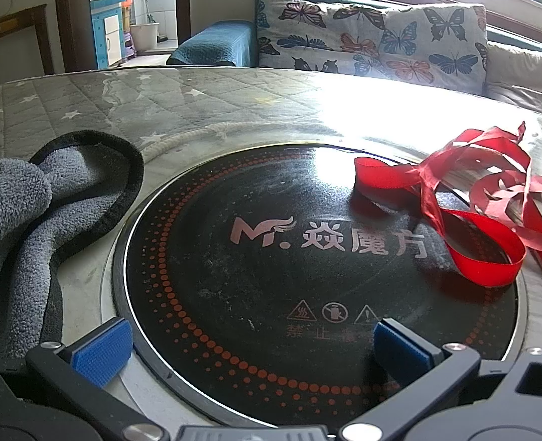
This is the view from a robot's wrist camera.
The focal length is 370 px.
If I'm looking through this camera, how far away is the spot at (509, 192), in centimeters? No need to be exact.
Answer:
Roughly 23 cm from the viewpoint.
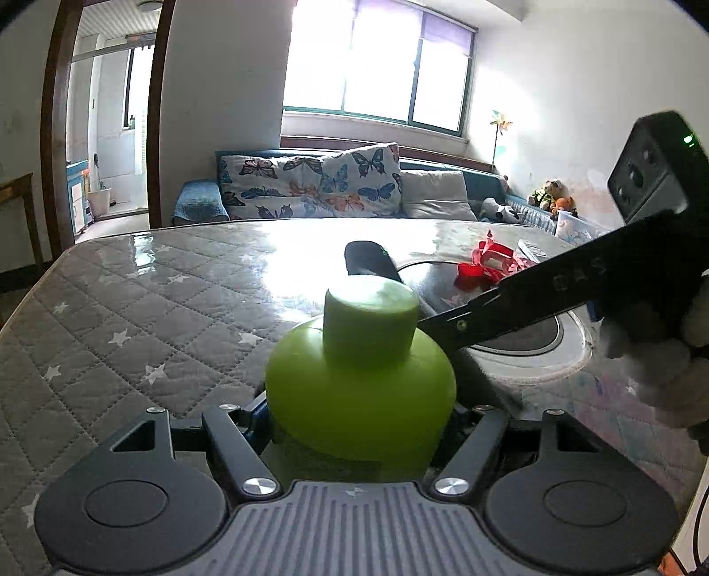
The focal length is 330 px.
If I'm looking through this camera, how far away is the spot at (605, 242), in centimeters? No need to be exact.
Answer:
Roughly 8 cm from the viewpoint.
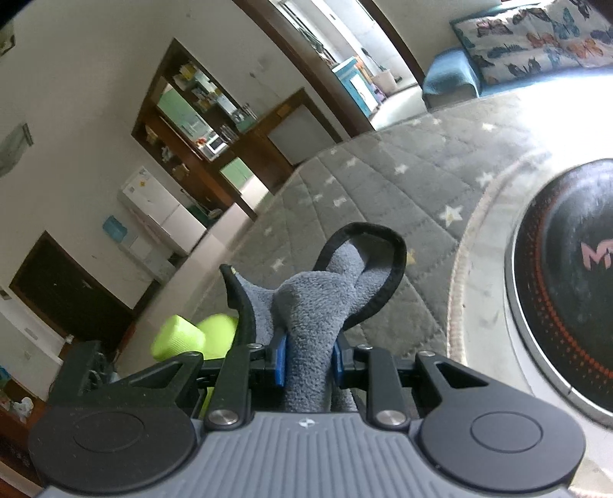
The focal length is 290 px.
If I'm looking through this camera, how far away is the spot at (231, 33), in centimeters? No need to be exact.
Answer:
Roughly 171 cm from the viewpoint.
